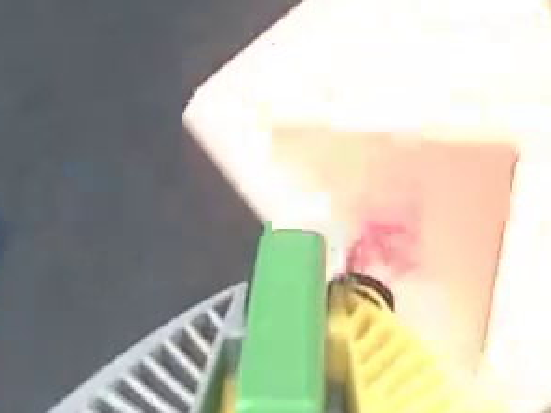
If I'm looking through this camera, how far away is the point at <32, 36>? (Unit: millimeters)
Around 209 millimeters.
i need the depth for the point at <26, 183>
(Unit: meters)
The camera is 0.218 meters from the point at <26, 183>.
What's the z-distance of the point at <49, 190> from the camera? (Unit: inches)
Maybe 8.6 inches.
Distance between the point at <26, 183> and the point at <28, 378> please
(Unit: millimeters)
Approximately 54 millimeters.
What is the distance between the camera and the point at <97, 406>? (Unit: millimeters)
Around 100 millimeters.
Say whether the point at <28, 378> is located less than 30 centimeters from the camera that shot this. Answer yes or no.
yes
